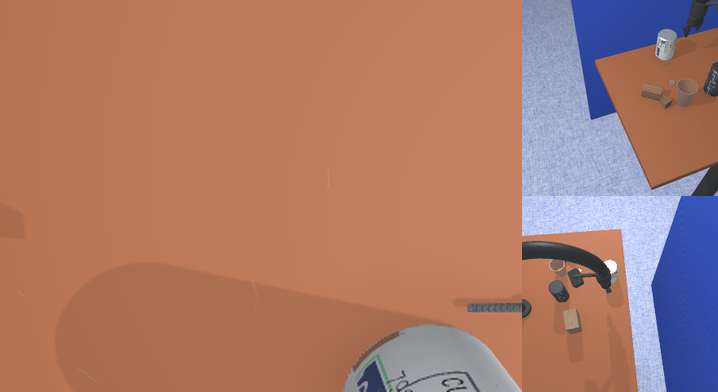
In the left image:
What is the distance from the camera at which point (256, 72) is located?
0.841 feet

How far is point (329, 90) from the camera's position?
258mm

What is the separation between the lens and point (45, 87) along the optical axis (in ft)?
0.84

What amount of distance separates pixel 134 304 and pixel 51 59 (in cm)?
10.4

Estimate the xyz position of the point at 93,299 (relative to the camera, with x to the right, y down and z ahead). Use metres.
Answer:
(-0.071, 0.044, 0.276)

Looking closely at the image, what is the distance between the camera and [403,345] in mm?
262

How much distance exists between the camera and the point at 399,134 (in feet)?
0.86

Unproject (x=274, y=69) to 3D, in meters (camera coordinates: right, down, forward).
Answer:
(0.006, -0.048, 0.256)

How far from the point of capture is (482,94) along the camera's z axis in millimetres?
258

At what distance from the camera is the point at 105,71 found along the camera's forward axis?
256 millimetres

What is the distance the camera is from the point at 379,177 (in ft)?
0.87

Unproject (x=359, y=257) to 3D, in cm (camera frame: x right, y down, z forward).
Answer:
(4.2, 2.6, 27.3)

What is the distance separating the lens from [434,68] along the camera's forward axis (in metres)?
0.26
